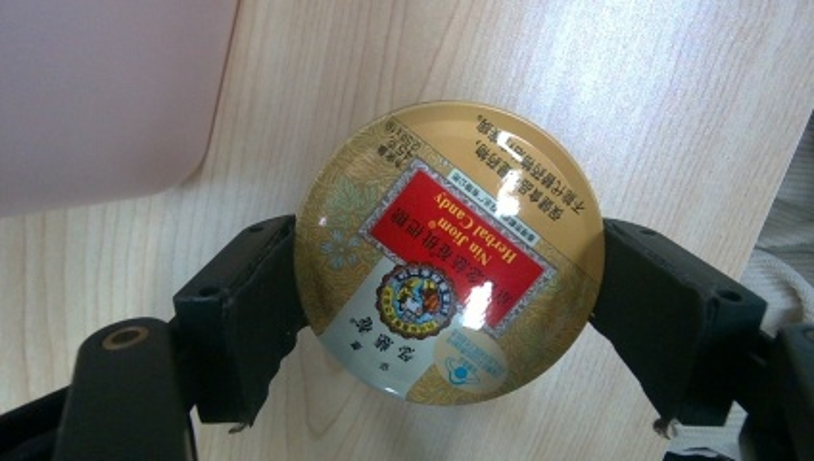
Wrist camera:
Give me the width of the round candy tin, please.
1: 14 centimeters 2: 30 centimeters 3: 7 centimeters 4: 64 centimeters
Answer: 3
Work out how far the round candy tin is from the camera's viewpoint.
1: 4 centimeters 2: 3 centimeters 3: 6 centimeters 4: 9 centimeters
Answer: 4
